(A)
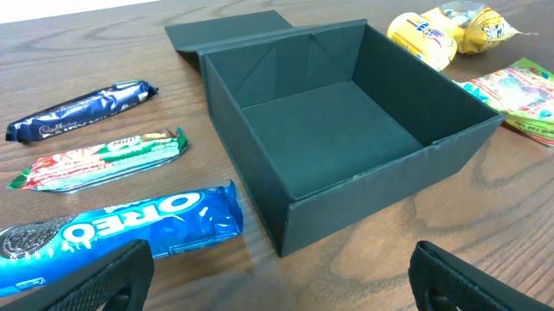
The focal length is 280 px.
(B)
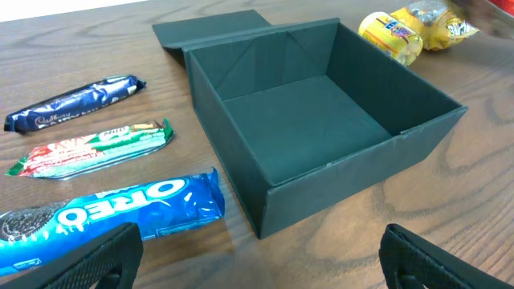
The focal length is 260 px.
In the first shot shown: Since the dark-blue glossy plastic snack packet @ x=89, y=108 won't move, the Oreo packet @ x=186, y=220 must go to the left in the image to meet it.
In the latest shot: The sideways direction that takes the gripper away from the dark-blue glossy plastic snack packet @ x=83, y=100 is right.
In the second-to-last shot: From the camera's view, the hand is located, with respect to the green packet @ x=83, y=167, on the right.
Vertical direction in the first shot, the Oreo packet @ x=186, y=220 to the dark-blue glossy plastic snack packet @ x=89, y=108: up.
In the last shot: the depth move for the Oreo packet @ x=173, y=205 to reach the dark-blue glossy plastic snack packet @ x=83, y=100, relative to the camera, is farther
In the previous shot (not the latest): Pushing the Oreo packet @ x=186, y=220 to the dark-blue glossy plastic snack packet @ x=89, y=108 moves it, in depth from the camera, farther
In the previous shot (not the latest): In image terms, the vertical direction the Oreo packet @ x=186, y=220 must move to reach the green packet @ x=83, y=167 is up.
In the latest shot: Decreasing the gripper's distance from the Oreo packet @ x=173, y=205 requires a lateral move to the left.
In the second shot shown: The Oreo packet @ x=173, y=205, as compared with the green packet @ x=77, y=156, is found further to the right in the image.
